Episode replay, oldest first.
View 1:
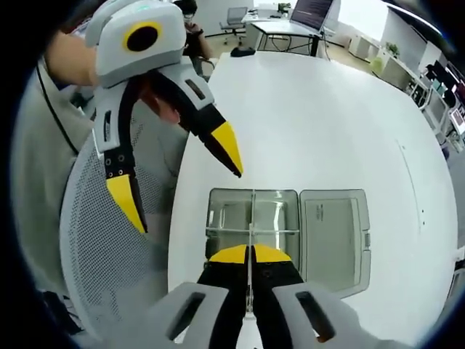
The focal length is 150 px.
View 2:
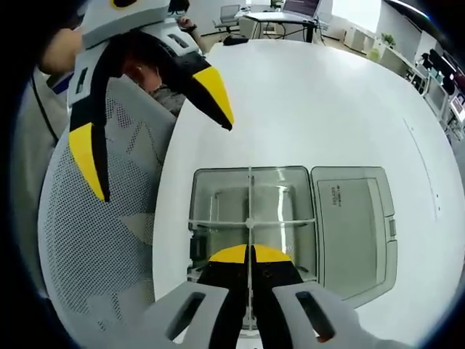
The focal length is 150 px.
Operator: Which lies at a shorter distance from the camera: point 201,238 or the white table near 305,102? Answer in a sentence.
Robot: That's point 201,238.
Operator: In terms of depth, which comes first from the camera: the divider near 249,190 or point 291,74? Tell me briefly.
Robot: The divider near 249,190, it seems.
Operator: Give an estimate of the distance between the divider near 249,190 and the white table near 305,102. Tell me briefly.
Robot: Roughly 205 mm.
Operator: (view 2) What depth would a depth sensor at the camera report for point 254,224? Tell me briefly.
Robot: 169 mm.
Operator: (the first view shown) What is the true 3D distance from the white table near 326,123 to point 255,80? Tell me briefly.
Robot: Estimated: 234 mm.
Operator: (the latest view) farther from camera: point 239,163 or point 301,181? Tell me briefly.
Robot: Farther: point 239,163
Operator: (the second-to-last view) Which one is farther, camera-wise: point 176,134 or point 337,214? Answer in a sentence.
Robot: That's point 176,134.
